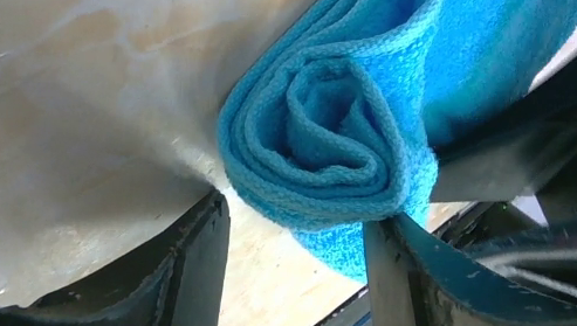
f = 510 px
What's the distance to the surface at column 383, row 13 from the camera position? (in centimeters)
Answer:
The surface at column 383, row 13 sits about 12.7 cm away.
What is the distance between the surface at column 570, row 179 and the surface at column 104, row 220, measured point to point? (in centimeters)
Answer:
~17.9 cm
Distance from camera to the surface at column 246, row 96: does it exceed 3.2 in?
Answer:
yes
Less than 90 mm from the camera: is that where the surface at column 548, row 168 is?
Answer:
no
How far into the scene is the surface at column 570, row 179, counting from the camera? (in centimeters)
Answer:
Roughly 20.4 cm from the viewpoint.
